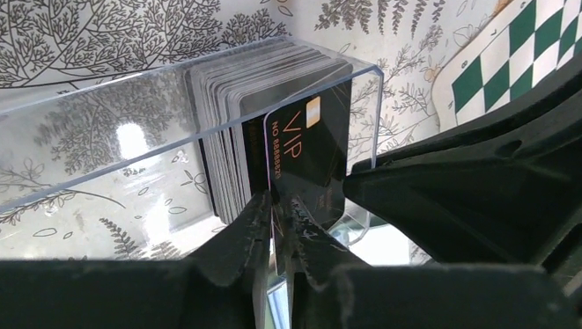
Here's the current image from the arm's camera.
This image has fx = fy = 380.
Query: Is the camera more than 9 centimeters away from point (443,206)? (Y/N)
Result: Y
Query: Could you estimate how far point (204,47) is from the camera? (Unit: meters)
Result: 0.165 meters.
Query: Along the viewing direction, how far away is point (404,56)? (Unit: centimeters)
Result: Point (404,56) sits about 24.9 centimeters away.
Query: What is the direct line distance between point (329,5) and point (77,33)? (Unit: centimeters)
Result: About 12.0 centimeters.
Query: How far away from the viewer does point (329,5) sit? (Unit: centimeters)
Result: 19.4 centimeters or so.
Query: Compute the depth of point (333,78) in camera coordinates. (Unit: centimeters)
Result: Close to 14.8 centimeters.
